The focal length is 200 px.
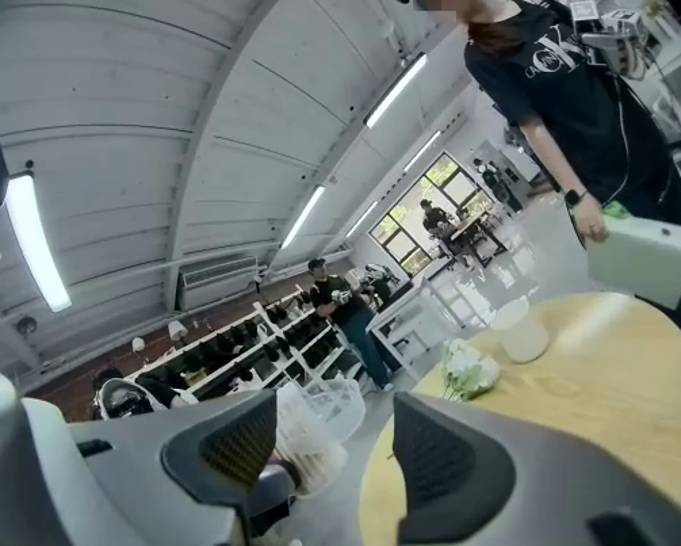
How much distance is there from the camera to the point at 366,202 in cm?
477.9

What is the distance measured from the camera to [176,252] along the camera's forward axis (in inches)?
75.23

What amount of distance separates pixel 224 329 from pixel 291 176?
2.251 m

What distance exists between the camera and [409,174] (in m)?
4.743

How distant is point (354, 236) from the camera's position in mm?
5221

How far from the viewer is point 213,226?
2362 millimetres

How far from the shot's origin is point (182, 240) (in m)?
1.865

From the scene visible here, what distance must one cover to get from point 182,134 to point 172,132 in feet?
0.282

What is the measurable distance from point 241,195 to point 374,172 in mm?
3057

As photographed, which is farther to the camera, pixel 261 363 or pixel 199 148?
pixel 261 363

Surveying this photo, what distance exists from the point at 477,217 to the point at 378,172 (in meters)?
2.390

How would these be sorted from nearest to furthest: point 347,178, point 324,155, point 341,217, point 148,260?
point 148,260
point 324,155
point 347,178
point 341,217

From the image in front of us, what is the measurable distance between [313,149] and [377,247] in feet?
10.153

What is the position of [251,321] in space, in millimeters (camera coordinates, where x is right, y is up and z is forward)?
(-1208, -645, 2568)

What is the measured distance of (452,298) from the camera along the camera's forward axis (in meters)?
3.053

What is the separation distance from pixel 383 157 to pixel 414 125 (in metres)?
0.943

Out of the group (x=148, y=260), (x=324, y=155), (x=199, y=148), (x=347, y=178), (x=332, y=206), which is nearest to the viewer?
(x=199, y=148)

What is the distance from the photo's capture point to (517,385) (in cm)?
25.4

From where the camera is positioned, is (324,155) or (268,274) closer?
(324,155)

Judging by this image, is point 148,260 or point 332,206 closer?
point 148,260

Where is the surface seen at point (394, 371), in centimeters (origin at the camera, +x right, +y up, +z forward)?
(70.7, -126.3, 240.9)

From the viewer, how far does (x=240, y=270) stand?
302.8 centimetres

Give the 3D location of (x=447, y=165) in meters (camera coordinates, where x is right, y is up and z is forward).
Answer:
(2.745, 2.804, 4.731)
